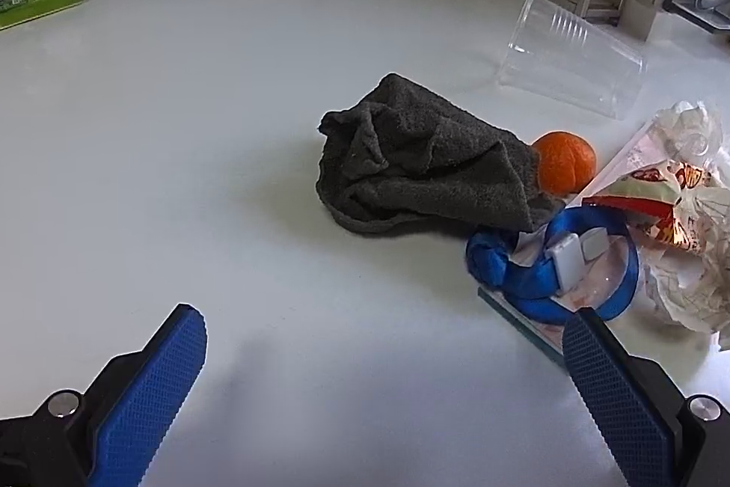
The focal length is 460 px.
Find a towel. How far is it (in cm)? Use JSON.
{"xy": [423, 169], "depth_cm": 18.1}
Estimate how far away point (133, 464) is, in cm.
6.6
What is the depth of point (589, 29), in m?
0.28
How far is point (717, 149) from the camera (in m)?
0.25
